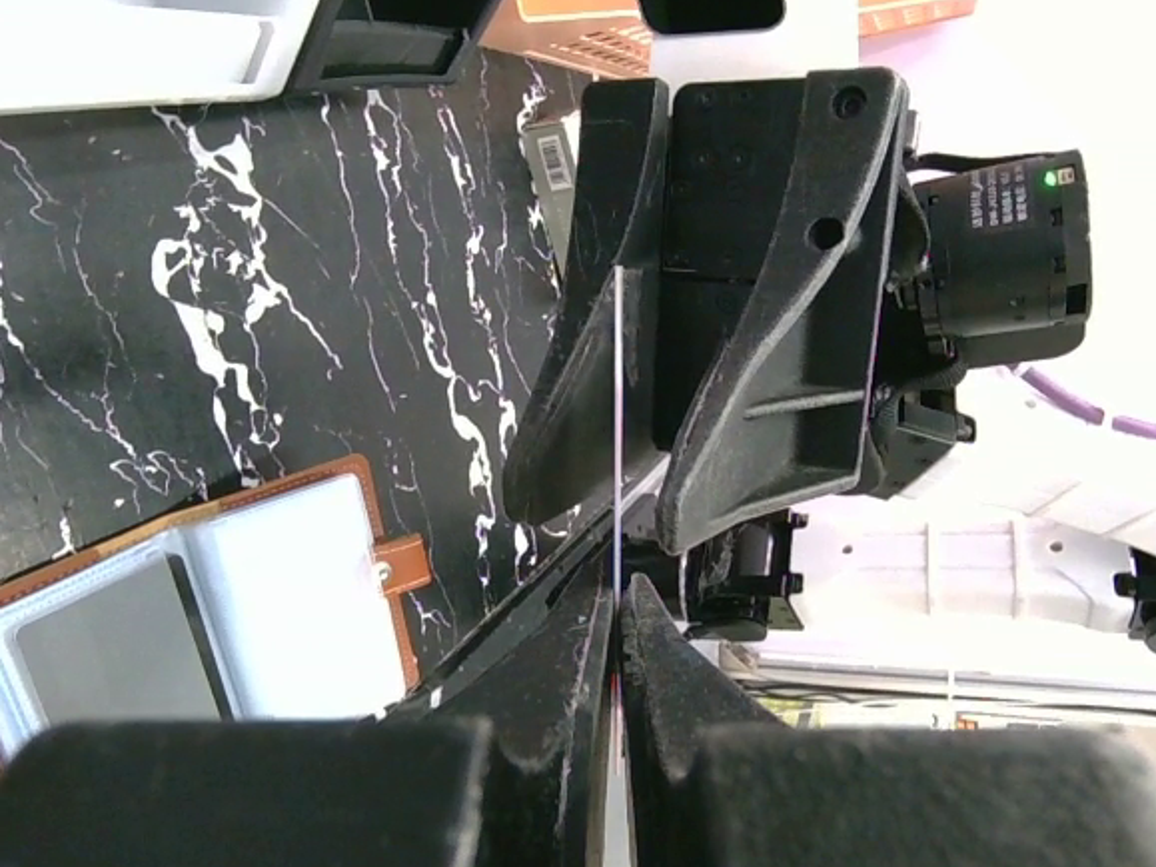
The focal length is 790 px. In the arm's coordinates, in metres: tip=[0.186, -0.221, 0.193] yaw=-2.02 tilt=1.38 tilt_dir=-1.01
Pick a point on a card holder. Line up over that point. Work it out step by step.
Card holder: at (250, 604)
Where the gripper would land: (2, 570)
Offset right in the picture ≈ 0.071 m
Offset up in the picture ≈ -0.011 m
Picture right, in the arm's axes = (cos(yaw), sin(yaw)) = (cos(-2.02), sin(-2.02)) = (-0.434, -0.901)
Picture up, in the arm's axes = (-sin(yaw), cos(yaw)) = (0.901, -0.434)
Move = offset right * picture right + offset up * picture up = 0.071 * (-0.434, -0.901) + (-0.011) * (0.901, -0.434) = (-0.041, -0.059) m
New position = tip + move = (0.186, -0.221) + (-0.041, -0.059) = (0.145, -0.280) m
Distance to move = sqrt((-0.041)^2 + (-0.059)^2) = 0.072 m
Lined up to begin with (within 0.02 m)? 0.072 >= 0.02, so no
